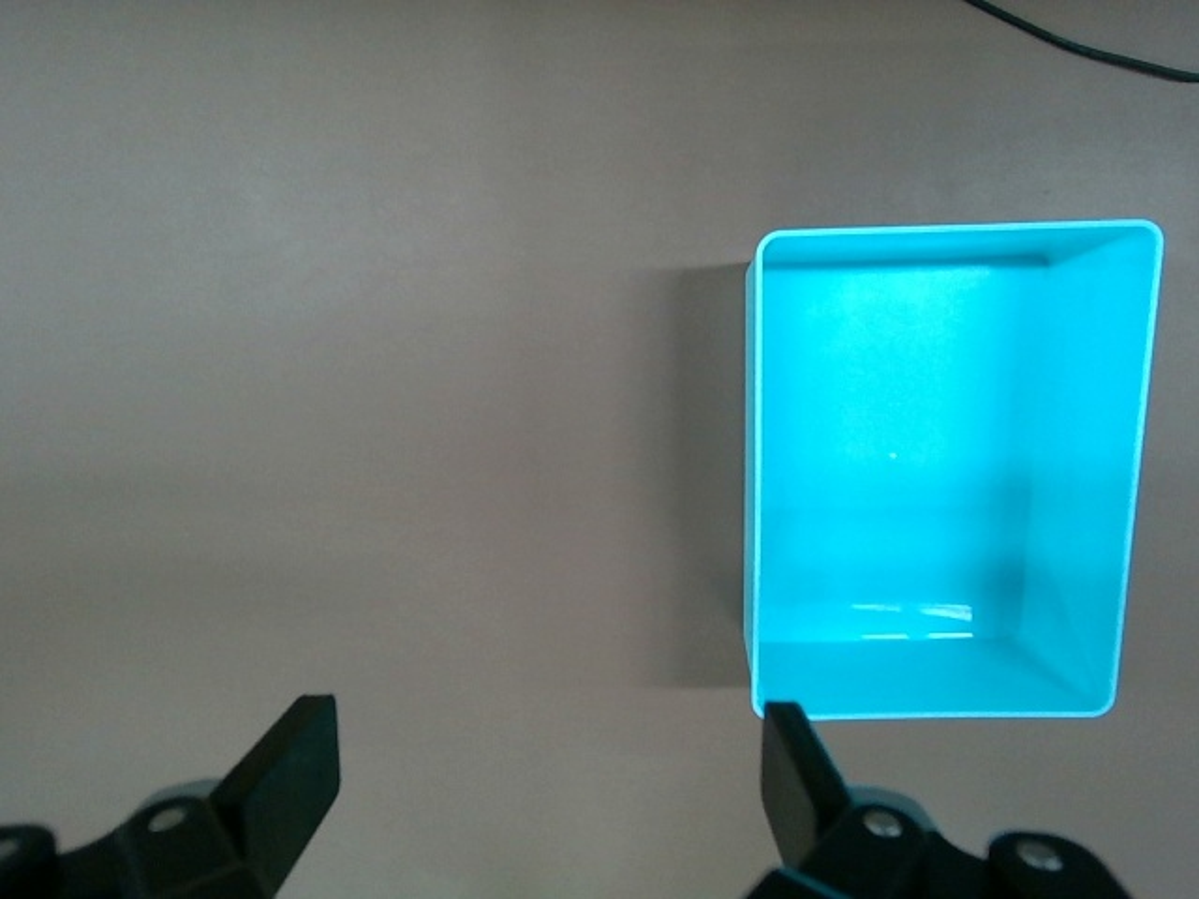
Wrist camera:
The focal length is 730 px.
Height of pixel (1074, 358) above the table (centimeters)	3.7
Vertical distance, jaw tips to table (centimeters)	40.3
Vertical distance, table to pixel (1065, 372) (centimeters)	2.6
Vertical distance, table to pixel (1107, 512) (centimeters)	8.2
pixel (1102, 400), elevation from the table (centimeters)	6.7
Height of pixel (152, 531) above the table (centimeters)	0.0
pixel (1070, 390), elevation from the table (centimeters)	3.5
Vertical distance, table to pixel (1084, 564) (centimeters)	6.5
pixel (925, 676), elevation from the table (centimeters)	5.6
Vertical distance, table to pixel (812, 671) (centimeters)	4.7
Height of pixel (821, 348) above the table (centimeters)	0.0
